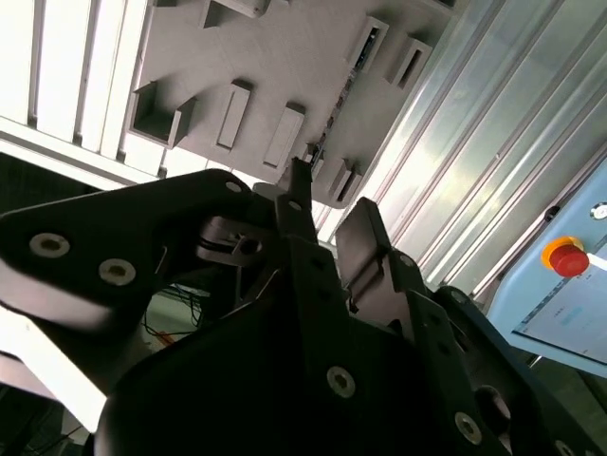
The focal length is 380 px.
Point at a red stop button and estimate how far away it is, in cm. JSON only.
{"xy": [570, 261], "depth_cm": 33.3}
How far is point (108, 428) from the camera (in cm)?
5.3
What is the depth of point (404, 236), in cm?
38.6
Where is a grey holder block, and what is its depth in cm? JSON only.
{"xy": [161, 127], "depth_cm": 31.0}
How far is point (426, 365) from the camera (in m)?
0.08
